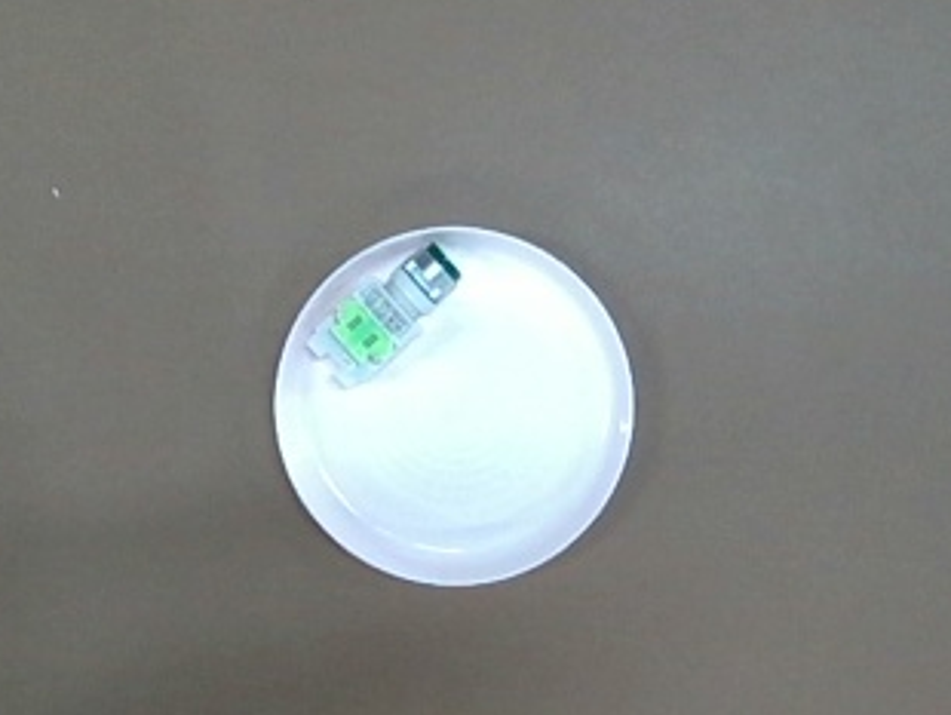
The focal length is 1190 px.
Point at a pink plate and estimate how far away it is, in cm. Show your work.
Location: (538, 477)
Endpoints: (328, 279), (582, 533)
Size in the image = √((582 - 328)² + (533 - 279)²) = 359 px
Actual size ≈ 18.5 cm
Depth = focal length · actual size / size in the image = 1190 · 18.5 / 359 = 61.3 cm
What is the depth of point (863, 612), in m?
0.633
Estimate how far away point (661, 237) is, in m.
0.615
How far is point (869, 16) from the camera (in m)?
0.600
